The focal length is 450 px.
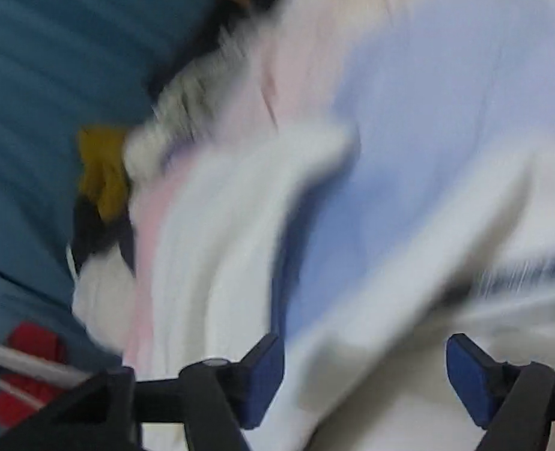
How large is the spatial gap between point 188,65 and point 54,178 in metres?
0.678

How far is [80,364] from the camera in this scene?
154.2 cm

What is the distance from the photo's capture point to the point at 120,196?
118.3 cm

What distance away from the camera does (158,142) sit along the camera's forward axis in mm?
1102

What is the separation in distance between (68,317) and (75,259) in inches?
13.11

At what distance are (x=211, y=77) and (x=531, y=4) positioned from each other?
1.013 m

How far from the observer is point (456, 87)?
10.12 inches

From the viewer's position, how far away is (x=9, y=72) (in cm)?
139.1

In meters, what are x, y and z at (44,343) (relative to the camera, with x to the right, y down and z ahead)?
(-0.877, 0.411, 1.468)

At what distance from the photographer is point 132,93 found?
62.85 inches

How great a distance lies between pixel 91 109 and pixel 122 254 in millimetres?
715

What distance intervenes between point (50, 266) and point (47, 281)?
2.25 inches

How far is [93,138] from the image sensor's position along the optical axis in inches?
50.49

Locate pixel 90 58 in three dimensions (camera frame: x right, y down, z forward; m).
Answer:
(-0.727, -0.619, 1.519)

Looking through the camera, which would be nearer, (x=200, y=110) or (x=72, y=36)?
(x=200, y=110)

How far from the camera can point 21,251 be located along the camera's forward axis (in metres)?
1.443

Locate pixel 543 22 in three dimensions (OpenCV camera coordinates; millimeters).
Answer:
(160, -133, 228)

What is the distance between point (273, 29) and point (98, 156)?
829mm

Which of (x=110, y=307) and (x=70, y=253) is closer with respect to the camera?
(x=110, y=307)

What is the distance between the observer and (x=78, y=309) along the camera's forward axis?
123.0 centimetres
